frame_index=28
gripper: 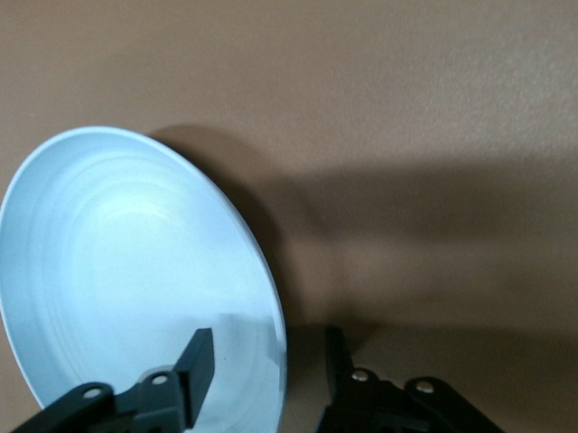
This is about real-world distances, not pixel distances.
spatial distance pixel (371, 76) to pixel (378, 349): 11.5 cm
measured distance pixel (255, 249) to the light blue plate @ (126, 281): 10.5 cm
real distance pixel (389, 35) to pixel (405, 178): 5.4 cm
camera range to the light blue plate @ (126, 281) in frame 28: 21.0 cm
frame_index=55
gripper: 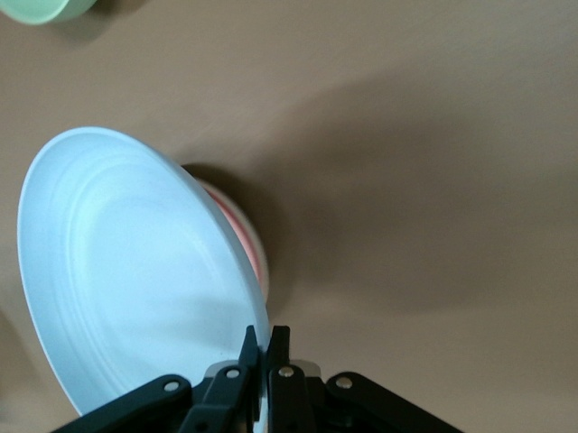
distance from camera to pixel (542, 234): 26.4 cm
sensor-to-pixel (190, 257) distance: 18.7 cm
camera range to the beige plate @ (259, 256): 35.0 cm
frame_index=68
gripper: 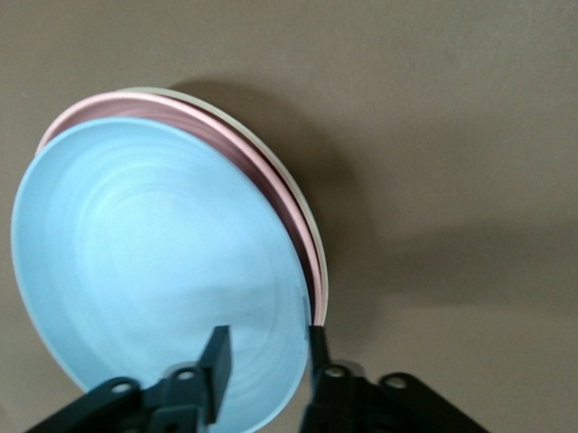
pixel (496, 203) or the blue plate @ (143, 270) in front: pixel (496, 203)
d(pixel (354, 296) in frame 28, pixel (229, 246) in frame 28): 6.4 cm
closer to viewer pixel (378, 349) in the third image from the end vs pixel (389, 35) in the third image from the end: pixel (389, 35) in the third image from the end
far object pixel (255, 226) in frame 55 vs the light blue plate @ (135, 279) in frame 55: pixel (255, 226) in frame 55
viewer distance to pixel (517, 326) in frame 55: 29.6 cm
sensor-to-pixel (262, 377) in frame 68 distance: 19.3 cm
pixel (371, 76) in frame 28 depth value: 13.6 cm
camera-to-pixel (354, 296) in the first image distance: 15.4 cm
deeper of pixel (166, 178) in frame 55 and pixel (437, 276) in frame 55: pixel (437, 276) in frame 55
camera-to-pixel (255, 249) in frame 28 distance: 15.2 cm
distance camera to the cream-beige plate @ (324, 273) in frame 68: 17.2 cm
